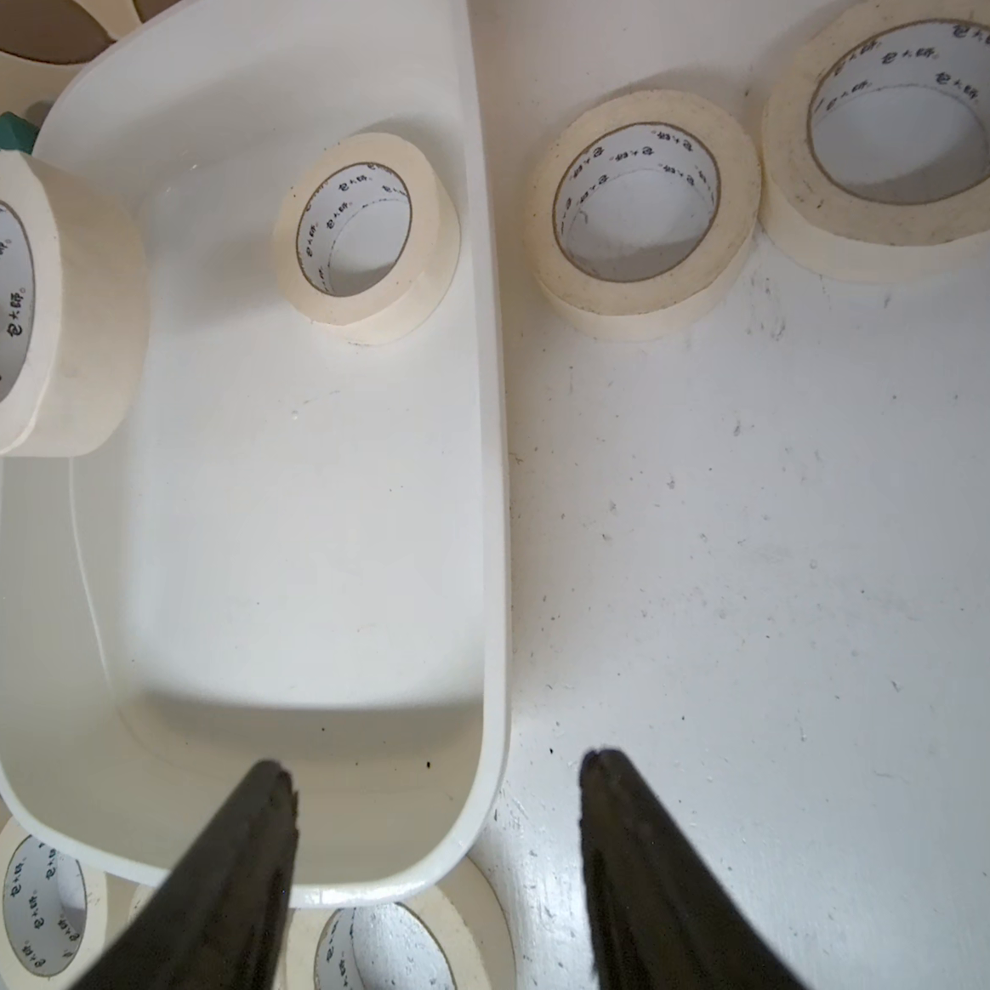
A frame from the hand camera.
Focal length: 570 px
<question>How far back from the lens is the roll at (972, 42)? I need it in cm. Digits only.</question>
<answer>24.9</answer>
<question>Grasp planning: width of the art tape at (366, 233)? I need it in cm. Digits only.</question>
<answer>12.1</answer>
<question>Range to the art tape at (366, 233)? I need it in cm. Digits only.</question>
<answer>38.7</answer>
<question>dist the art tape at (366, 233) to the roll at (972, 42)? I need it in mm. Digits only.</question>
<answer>312</answer>
